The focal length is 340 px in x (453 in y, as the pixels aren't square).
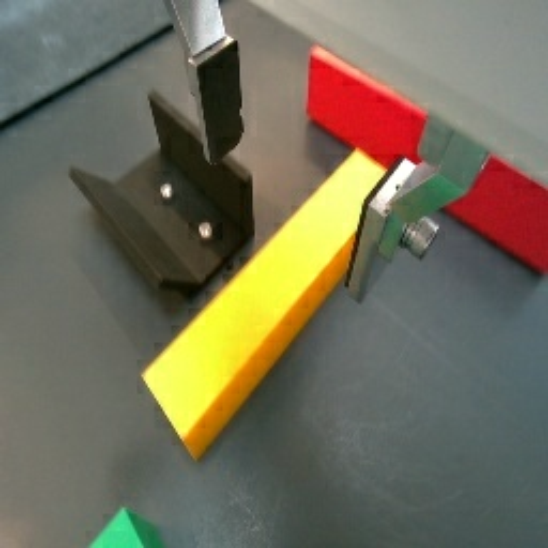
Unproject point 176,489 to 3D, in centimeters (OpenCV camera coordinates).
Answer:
(-5.3, 9.3, 19.1)

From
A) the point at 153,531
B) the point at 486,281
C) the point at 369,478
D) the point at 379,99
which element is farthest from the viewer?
the point at 379,99

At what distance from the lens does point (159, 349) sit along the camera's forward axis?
0.230m

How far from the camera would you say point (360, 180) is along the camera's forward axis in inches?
9.77

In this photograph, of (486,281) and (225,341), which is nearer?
(225,341)

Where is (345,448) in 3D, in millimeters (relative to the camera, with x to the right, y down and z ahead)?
(47, 79, 199)

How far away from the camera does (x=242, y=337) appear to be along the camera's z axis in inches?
7.56

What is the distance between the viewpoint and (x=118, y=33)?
0.397 metres

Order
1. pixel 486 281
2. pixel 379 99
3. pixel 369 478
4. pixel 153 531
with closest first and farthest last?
pixel 153 531 < pixel 369 478 < pixel 486 281 < pixel 379 99

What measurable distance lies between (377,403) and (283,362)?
0.063m

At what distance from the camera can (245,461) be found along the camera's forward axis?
19.7cm

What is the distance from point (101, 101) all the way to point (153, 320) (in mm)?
230

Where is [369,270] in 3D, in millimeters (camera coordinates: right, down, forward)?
(41, -1, 134)

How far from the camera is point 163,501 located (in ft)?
0.617

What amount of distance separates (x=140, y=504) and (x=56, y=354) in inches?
4.01

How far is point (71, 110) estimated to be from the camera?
14.08 inches

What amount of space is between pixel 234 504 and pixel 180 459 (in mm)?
38

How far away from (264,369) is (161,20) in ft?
1.252

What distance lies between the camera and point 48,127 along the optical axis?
345 mm

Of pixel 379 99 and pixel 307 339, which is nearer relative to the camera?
pixel 307 339

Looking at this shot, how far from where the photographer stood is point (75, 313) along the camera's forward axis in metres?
0.244

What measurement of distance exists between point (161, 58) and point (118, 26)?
58mm

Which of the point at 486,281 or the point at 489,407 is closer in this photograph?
the point at 489,407
